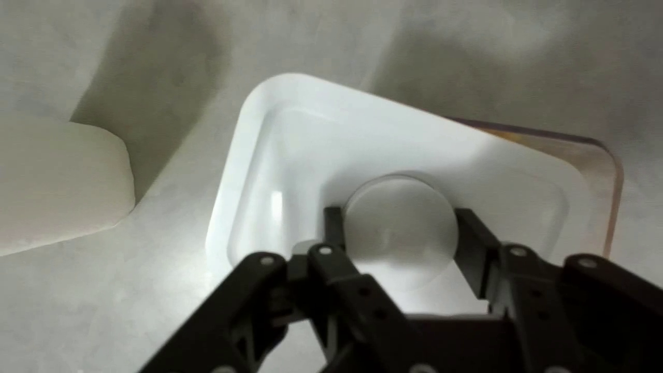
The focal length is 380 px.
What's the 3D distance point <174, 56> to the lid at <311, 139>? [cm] About 26.3 centimeters.
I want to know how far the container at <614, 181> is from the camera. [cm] About 34.9 centimeters.
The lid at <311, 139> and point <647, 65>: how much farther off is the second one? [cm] About 17.8 centimeters.
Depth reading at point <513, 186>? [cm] About 16.9 centimeters.
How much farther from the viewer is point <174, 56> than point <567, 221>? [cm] About 19.5 centimeters.
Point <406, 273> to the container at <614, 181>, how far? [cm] About 29.7 centimeters.
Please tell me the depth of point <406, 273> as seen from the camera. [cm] About 16.2 centimeters.
